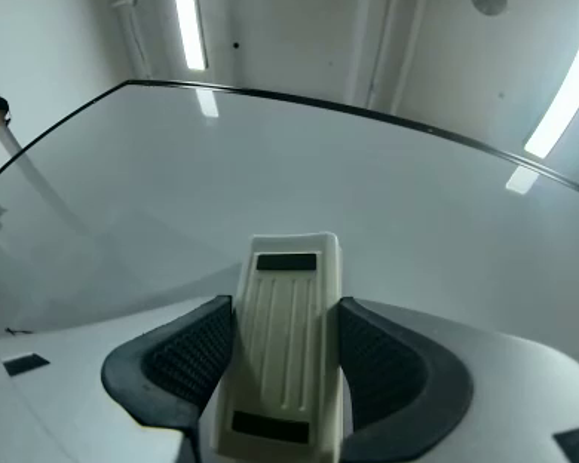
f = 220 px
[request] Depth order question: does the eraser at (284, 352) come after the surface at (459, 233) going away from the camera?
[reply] No
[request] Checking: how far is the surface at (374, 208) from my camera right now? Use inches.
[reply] Around 6.9 inches
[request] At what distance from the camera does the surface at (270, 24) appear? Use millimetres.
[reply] Around 1404 millimetres
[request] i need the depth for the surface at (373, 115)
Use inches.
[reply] Around 10.3 inches
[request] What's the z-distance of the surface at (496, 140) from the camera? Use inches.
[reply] Around 61.1 inches
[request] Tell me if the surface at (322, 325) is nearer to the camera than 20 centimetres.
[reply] Yes
